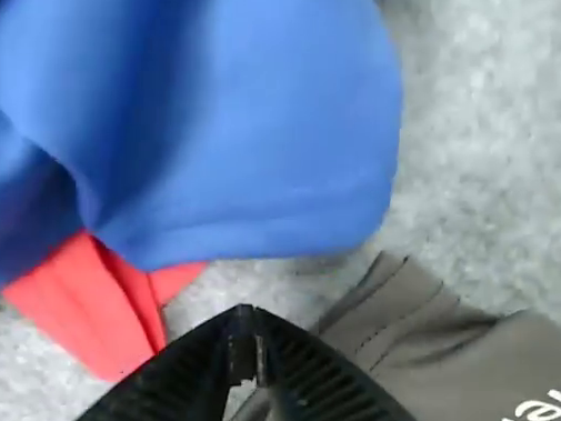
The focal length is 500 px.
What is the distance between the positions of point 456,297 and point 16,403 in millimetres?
137

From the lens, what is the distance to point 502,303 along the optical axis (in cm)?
14.6

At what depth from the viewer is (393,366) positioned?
0.488 feet

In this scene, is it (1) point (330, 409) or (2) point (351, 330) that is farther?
(2) point (351, 330)

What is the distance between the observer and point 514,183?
0.134 m

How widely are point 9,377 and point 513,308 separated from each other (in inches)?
5.94

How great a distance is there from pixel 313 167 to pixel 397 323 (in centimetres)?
6.1

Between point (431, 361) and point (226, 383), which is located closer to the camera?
point (226, 383)

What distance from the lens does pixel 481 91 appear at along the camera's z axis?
0.127 meters

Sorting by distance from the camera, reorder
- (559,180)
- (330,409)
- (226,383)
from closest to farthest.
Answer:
(330,409)
(226,383)
(559,180)

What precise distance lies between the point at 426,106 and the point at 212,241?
63 millimetres

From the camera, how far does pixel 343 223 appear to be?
11.5cm

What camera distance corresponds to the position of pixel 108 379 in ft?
0.462

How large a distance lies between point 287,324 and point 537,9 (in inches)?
3.68

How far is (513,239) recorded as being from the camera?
14.0 cm

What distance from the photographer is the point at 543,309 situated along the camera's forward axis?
147 mm

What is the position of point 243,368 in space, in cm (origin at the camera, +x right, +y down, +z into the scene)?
(-0.8, 3.6, 11.4)

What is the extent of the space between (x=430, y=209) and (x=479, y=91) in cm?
3.2

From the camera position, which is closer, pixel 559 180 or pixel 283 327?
pixel 283 327

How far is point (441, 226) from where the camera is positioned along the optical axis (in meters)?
0.138

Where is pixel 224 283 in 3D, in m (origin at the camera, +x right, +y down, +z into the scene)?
(-0.016, 0.021, 0.142)

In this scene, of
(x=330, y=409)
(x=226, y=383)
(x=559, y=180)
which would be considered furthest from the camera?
(x=559, y=180)

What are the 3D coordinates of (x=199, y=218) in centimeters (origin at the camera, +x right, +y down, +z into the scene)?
(-1.9, 0.2, 11.8)
